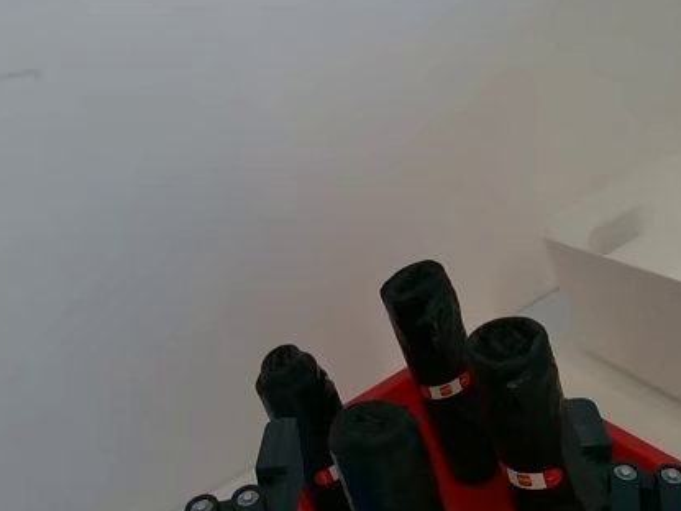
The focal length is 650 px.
From the surface at (337, 400), how far is the surface at (420, 378) in centimeters? Reply in plain English.
=> Around 6.5 centimeters, point to point.
In this picture, how far from the camera is the surface at (141, 174) in centimeters? Reply in plain English.
=> The depth is 47.8 centimeters.
I want the one farther from the camera, the surface at (278, 2) or the surface at (420, 378). Reply in plain English.
=> The surface at (278, 2) is further away.
Which would the camera see as farther away: the surface at (337, 400) or the surface at (289, 492)? Reply in plain English.
=> I'd go with the surface at (337, 400).
Camera distance of the surface at (132, 262) in centimeters? Reply in plain English.
=> It's 48.8 centimeters away.
Camera distance of the surface at (394, 280) in centimeters? Reply in plain English.
=> About 41.8 centimeters.
How much distance lies between the surface at (278, 2) and the surface at (141, 174), point to point in centimeters? Reply in plain English.
=> Straight line: 16.4 centimeters.
